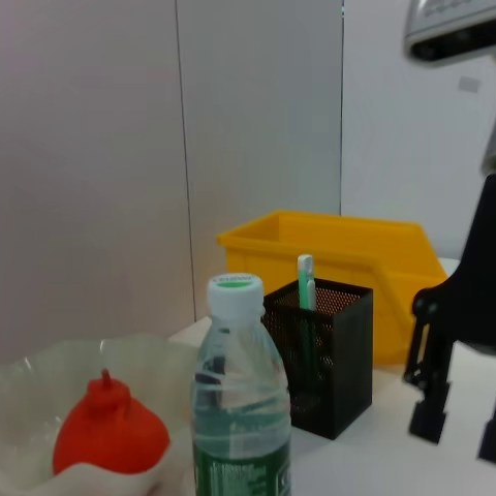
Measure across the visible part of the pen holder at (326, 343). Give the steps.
Real size ~ 13.5 cm
Opposite edges: (317, 279), (317, 434)
Size in the image = 434 - 279 = 155 px
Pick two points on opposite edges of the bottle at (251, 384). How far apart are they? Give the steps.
Real size ~ 5.4 cm
Opposite edges: (192, 384), (286, 384)
Size in the image = 286 - 192 = 94 px
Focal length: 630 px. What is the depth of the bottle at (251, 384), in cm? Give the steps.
Distance = focal length * real size / size in the image = 630 * 5.4 / 94 = 36.2 cm
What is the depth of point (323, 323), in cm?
48.8
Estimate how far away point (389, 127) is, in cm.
100.6
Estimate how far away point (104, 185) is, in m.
0.609
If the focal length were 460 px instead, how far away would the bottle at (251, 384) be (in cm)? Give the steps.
Distance = focal length * real size / size in the image = 460 * 5.4 / 94 = 26.4 cm
